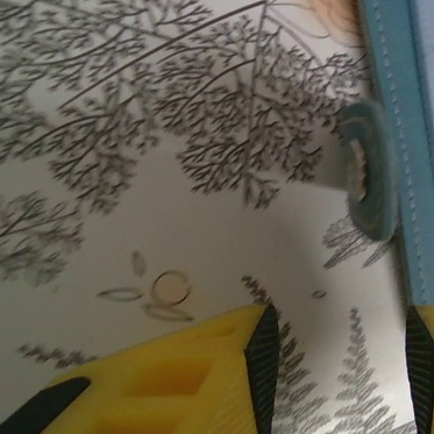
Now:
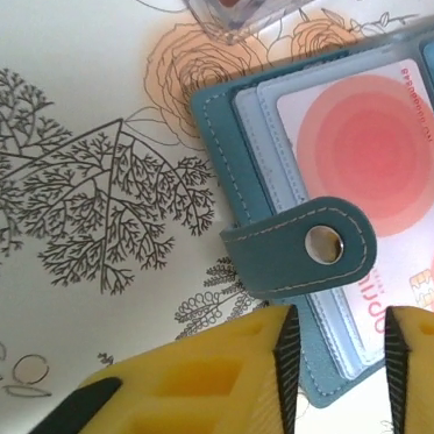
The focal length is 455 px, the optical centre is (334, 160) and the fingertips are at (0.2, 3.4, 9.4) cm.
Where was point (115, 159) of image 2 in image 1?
[259, 49]
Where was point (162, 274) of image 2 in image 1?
[310, 188]
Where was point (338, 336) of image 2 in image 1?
out of view
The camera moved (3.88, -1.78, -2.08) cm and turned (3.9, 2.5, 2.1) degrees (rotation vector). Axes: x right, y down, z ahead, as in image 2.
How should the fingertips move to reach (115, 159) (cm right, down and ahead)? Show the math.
Same point in image 1: (259, 49)
Lens distortion: small
Corrected for the turn = (259, 49) rotated by (-3.9, -2.5, -2.1) degrees = (236, 84)
Shift in x = 236 − 115 = 121 px
Pixels from centre = 236 − 334 = -98 px
Depth = (focal length × move right − pixels from centre × move ahead) / shift = (455 × 3.88 − (-98) × (-2.08)) / 121 = (1765.4 − 203.84) / 121 = 1561.56 / 121 = 12.9 cm
Right of the camera = (x − centre x) × depth / focal length = (115 − 334) × 12.9 / 455 = -6.2 cm
Down from the camera = (y − centre y) × depth / focal length = (159 − 160) × 12.9 / 455 = 0.0 cm
From the fingertips = (right, down, depth) − fingertips = (-6.2, 0.0, 12.9) − (0.2, 3.4, 9.4) = (-6.4, -3.4, 3.5) cm
Between the fingers? no
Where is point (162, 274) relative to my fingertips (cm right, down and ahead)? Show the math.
Same point in image 1: (310, 188)
Lens distortion: small
Corrected for the turn = (310, 188) rotated by (-3.9, -2.5, -2.1) degrees = (291, 221)
Shift in x = 291 − 162 = 129 px
Pixels from centre = 291 − 334 = -43 px
Depth = (focal length × move right − pixels from centre × move ahead) / shift = (455 × 3.88 − (-43) × (-2.08)) / 129 = (1765.4 − 89.44) / 129 = 1675.96 / 129 = 13.0 cm
Right of the camera = (x − centre x) × depth / focal length = (162 − 334) × 13.0 / 455 = -4.9 cm
Down from the camera = (y − centre y) × depth / focal length = (274 − 160) × 13.0 / 455 = 3.3 cm
From the fingertips = (right, down, depth) − fingertips = (-4.9, 3.3, 13.0) − (0.2, 3.4, 9.4) = (-5.1, -0.1, 3.6) cm
Between the fingers? no
